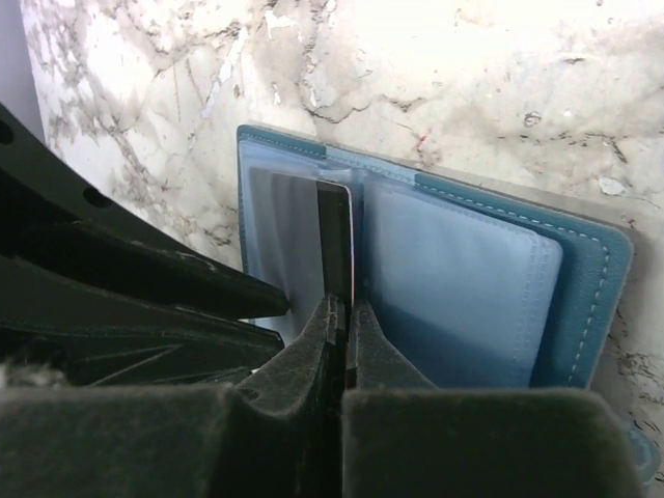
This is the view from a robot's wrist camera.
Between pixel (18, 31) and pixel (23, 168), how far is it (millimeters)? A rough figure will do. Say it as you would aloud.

Five hundred twenty millimetres.

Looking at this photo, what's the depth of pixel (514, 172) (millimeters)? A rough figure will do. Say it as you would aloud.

One hundred seven millimetres.

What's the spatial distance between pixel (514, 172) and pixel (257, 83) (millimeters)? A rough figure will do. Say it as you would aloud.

One hundred eighteen millimetres.

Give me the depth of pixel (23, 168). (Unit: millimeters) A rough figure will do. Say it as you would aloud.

One hundred forty-nine millimetres.

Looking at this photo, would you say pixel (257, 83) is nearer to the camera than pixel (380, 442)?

No.

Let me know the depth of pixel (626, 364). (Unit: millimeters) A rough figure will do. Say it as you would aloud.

Ninety-six millimetres.

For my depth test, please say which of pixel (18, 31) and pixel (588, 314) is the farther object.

Pixel (18, 31).

